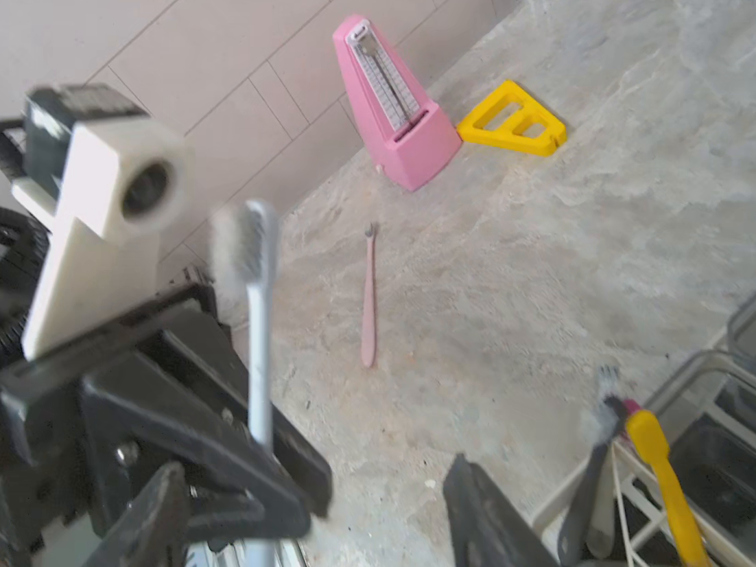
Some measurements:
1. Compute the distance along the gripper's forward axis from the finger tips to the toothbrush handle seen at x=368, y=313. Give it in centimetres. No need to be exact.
37 centimetres
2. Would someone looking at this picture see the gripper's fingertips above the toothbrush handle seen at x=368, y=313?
No
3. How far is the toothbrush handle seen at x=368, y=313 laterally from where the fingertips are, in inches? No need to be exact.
Right 2 inches
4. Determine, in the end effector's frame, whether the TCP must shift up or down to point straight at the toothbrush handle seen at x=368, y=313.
Down
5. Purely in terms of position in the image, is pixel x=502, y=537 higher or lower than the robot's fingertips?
Lower
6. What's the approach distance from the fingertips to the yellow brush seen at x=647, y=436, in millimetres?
75 millimetres
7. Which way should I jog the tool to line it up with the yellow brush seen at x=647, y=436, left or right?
Right
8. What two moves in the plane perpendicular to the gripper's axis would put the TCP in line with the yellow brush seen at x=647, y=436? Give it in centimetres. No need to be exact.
Right 14 centimetres, down 8 centimetres
